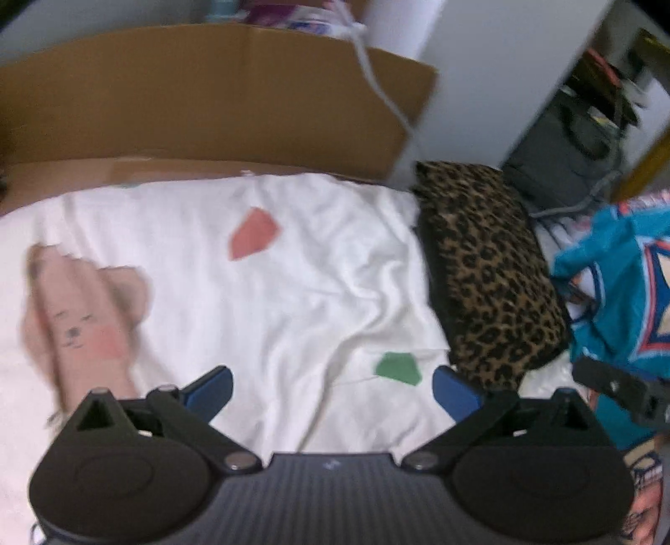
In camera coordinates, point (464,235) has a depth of 34.9 cm.
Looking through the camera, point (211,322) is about 29.7 cm away.
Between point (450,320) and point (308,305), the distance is 16.9 cm.
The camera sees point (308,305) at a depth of 33.3 cm.
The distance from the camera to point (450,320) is 34.8 cm.
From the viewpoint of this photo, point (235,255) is 34.1 cm away.
